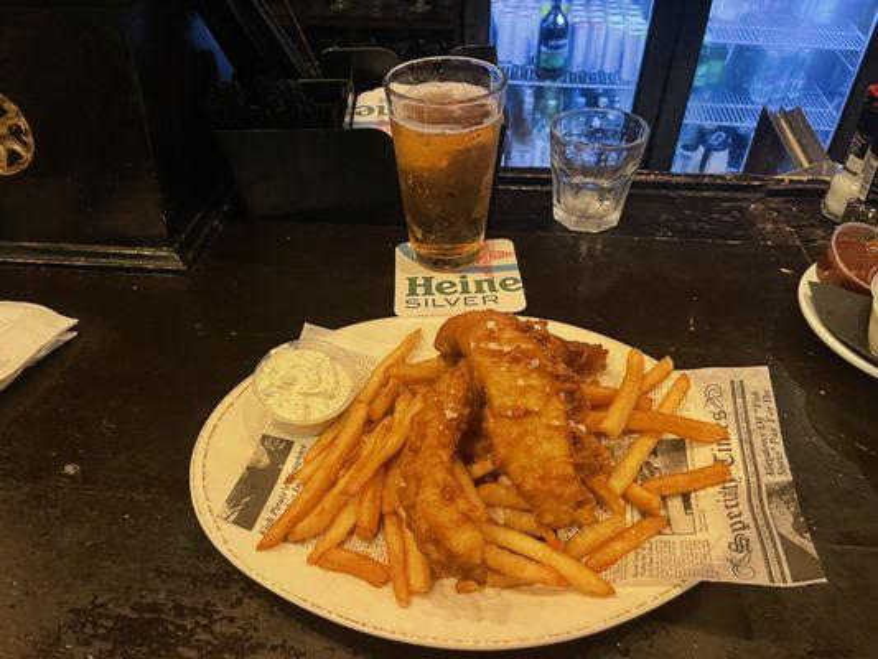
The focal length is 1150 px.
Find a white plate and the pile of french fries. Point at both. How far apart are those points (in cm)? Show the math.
White plate: at (368, 600), depth ≈ 59.2 cm
Pile of french fries: at (508, 521), depth ≈ 62.1 cm
Difference in the image plane ≈ 8.2 cm
Depth difference = 62.1 - 59.2 = 2.9 cm
Total distance = sqrt(difference in the image plane^2 + depth difference^2) = sqrt(8.2^2 + 2.9^2) = 8.7 cm
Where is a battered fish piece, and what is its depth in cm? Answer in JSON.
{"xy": [532, 407], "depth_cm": 62.1}
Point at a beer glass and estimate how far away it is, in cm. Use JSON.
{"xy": [445, 152], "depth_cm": 77.2}
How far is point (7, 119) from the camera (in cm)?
79.0
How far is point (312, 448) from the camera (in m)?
0.668
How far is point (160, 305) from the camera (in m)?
0.818
